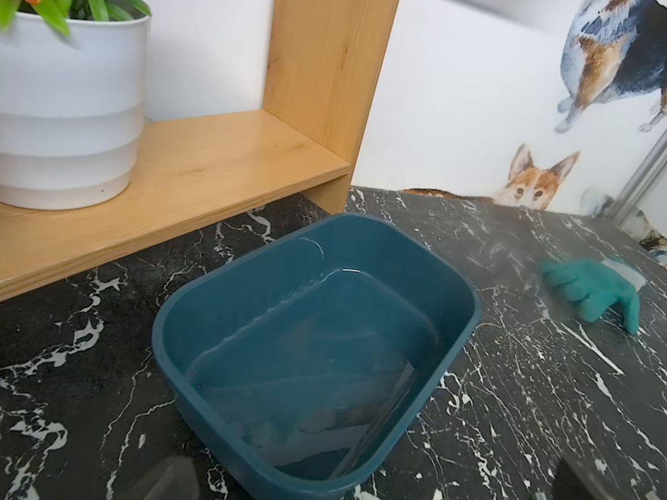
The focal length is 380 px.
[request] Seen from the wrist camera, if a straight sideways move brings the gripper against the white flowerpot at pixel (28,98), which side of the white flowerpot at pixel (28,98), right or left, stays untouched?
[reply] Left.
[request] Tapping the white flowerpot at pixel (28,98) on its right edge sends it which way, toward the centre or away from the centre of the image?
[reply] Away from the centre.
